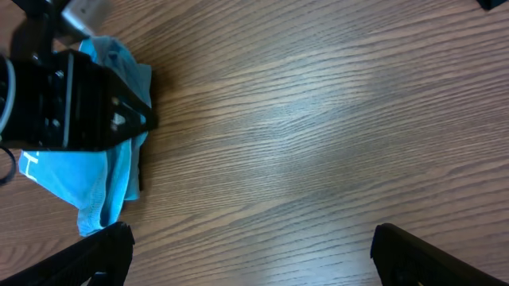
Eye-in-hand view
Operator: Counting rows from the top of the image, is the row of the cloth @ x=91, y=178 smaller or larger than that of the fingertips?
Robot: smaller
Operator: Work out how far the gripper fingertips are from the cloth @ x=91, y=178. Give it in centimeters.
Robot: about 27.0 cm
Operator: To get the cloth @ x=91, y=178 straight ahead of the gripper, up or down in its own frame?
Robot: down
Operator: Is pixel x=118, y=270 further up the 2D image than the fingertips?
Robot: no
